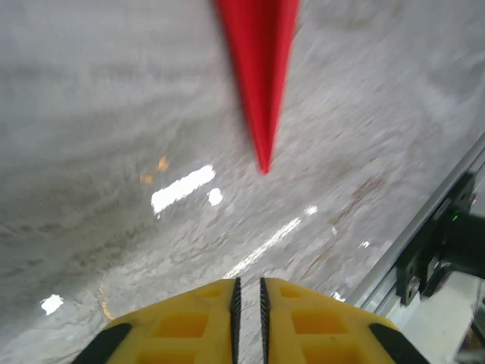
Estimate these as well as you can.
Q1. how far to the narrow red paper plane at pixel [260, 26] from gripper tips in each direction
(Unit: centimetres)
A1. 0.3 centimeters to the right, 7.7 centimeters up and 5.9 centimeters forward.

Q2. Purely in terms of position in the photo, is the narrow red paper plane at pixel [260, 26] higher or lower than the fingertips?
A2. Higher.

